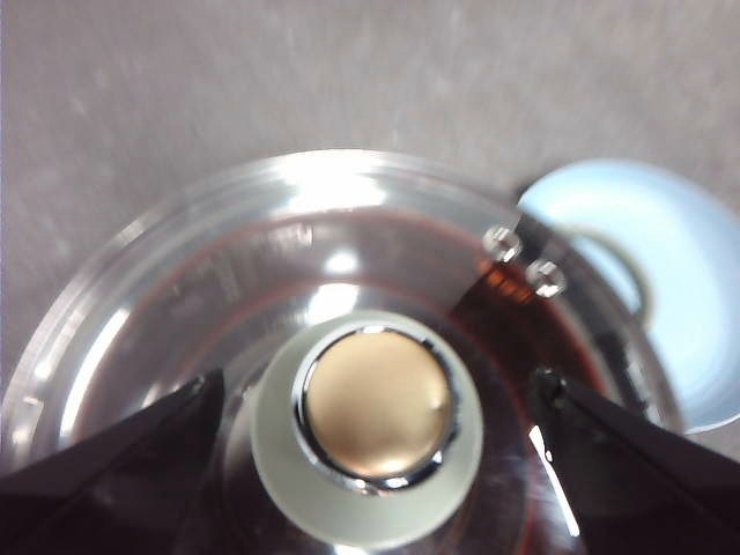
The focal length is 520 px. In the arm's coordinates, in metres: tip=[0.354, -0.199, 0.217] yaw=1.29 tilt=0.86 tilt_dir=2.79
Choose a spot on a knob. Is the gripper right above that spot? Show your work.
Knob: pixel (368, 430)
Going straight down, the gripper lands at: (375, 396)
Gap right in the image ~ -0.003 m
Gap up in the image ~ -0.009 m
Image right, in the arm's axes = (cos(yaw), sin(yaw)) = (cos(1.29), sin(1.29)) = (0.277, 0.961)
Image up, in the arm's axes = (-sin(yaw), cos(yaw)) = (-0.961, 0.277)
Move = gap right * image right + gap up * image up = -0.003 * (0.277, 0.961) + (-0.009) * (-0.961, 0.277) = (0.008, -0.005) m
New position = tip + move = (0.354, -0.199) + (0.008, -0.005) = (0.362, -0.204) m
Length of the move = sqrt(0.008**2 + (-0.005)**2) = 0.009 m
Lined up (within 0.02 m)? 0.009 < 0.02, so yes
